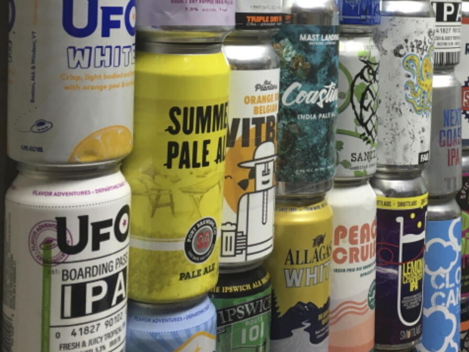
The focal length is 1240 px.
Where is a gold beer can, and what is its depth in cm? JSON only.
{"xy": [178, 171], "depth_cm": 76.7}
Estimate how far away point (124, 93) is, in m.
0.73
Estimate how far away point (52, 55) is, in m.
0.71
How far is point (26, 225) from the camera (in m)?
0.71
